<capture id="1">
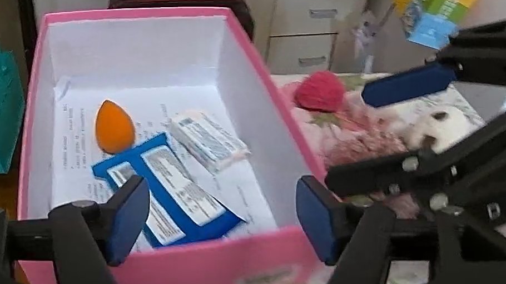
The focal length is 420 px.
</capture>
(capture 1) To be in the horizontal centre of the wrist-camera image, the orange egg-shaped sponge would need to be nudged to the right.
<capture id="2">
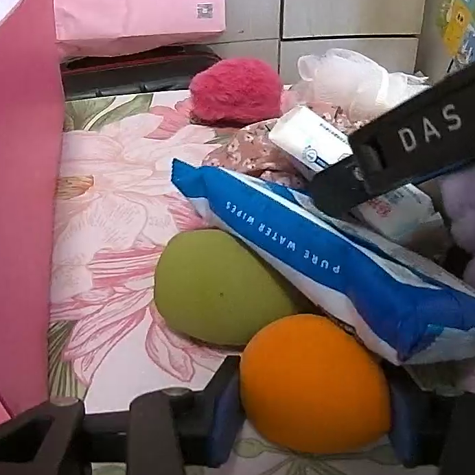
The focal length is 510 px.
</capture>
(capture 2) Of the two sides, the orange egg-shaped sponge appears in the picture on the right.
